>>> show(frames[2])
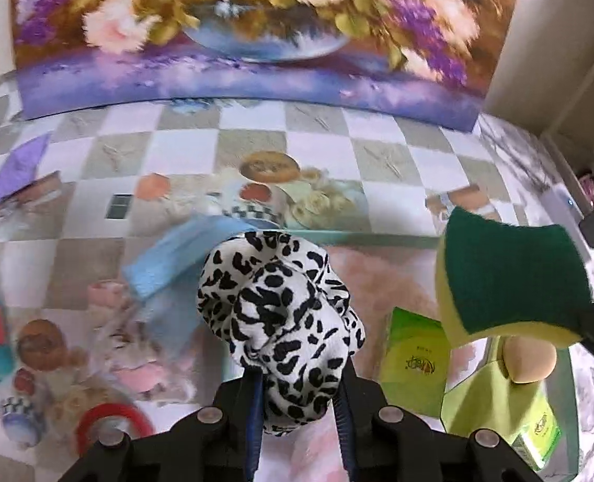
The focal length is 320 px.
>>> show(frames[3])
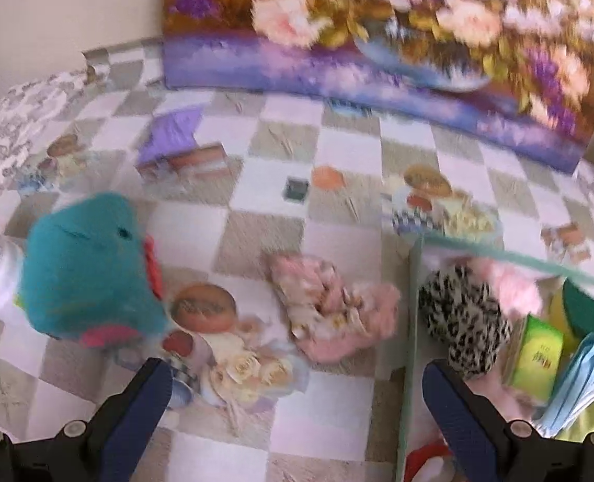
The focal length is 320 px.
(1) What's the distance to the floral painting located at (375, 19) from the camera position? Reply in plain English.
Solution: The z-distance from the camera to the floral painting located at (375, 19) is 283 millimeters.
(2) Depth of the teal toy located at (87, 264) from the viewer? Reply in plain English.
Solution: Along the camera's viewing axis, the teal toy located at (87, 264) is 146 millimeters out.
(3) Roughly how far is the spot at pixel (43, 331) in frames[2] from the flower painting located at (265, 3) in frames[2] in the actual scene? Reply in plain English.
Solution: The flower painting located at (265, 3) in frames[2] lies at a distance from the spot at pixel (43, 331) in frames[2] of about 350 millimeters.
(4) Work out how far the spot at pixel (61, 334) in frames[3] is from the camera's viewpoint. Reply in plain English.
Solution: The distance between the lens and the spot at pixel (61, 334) in frames[3] is 145 millimeters.
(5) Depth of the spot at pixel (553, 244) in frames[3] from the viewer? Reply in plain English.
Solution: The spot at pixel (553, 244) in frames[3] appears at a camera distance of 281 millimeters.
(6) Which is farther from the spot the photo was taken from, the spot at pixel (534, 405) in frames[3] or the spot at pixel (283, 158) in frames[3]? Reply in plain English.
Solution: Comparing the spot at pixel (534, 405) in frames[3] with the spot at pixel (283, 158) in frames[3], the object at greater depth is the spot at pixel (283, 158) in frames[3].
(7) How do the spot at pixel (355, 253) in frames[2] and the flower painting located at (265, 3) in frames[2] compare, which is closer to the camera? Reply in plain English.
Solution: Of the spot at pixel (355, 253) in frames[2] and the flower painting located at (265, 3) in frames[2], the camera is closer to the spot at pixel (355, 253) in frames[2].
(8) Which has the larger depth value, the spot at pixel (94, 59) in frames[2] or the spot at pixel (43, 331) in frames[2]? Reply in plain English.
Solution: Measured from the camera, the farther of the spot at pixel (94, 59) in frames[2] and the spot at pixel (43, 331) in frames[2] is the spot at pixel (94, 59) in frames[2].
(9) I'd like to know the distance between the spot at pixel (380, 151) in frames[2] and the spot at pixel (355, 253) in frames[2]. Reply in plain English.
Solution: The Euclidean distance from the spot at pixel (380, 151) in frames[2] to the spot at pixel (355, 253) in frames[2] measures 151 millimeters.
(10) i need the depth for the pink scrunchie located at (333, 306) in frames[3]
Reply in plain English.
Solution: The camera is separated from the pink scrunchie located at (333, 306) in frames[3] by 206 millimeters.
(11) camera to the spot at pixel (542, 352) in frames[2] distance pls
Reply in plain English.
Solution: The spot at pixel (542, 352) in frames[2] lies at roughly 194 millimeters from the camera.
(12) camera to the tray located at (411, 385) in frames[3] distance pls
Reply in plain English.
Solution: Along the camera's viewing axis, the tray located at (411, 385) in frames[3] is 178 millimeters out.
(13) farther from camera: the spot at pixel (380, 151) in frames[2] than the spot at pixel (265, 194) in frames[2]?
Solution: yes
